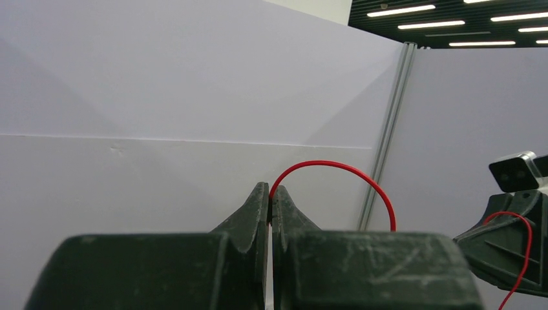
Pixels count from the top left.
- Estimate the distance between the camera and the point at (170,115).
- 642 millimeters
- Of the point at (442,205) and the point at (428,26), which has the smaller depth?
- The point at (442,205)
- The point at (371,26) vs the point at (41,235): how much deeper into the scene is the first?
- 4033 millimeters
- Compute the depth of the point at (139,61) in camera coordinates.
- 579 millimeters
- how far away is the point at (428,26) from the point at (41,235)
- 4908 millimeters
- How far into the scene is the point at (464,90), counting from the camera?
- 799 millimeters
